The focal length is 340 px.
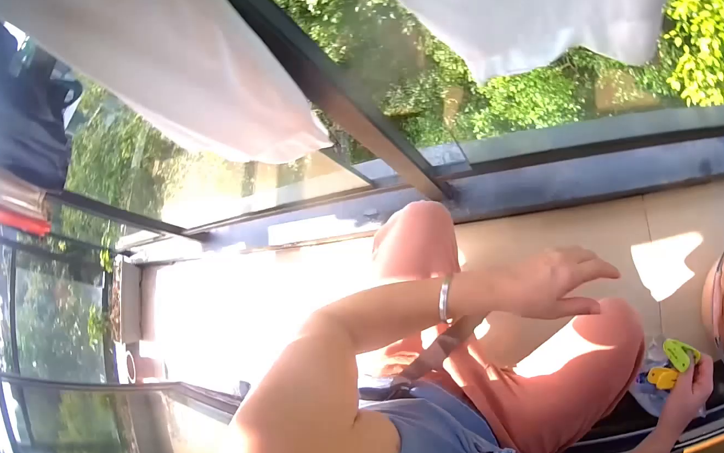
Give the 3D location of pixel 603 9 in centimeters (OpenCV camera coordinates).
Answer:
(17.4, -16.6, 16.6)

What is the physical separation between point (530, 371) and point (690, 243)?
487mm

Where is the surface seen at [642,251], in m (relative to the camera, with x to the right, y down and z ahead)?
(0.607, 0.064, 0.551)

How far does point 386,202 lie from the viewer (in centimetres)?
83.5

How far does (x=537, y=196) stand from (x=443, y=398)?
1.512 feet

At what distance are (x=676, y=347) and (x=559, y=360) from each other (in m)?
0.182

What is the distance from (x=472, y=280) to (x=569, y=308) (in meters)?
0.102

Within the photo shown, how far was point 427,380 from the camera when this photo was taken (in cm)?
45.3

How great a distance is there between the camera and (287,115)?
35.5cm

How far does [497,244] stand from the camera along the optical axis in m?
0.745

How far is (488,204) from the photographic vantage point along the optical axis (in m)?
0.711

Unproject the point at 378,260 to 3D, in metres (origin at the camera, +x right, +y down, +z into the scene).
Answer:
(0.028, 0.058, 0.583)

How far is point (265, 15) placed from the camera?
0.859 feet

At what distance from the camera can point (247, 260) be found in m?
1.104

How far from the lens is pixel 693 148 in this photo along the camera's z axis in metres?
0.437

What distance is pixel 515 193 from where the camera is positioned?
674 mm
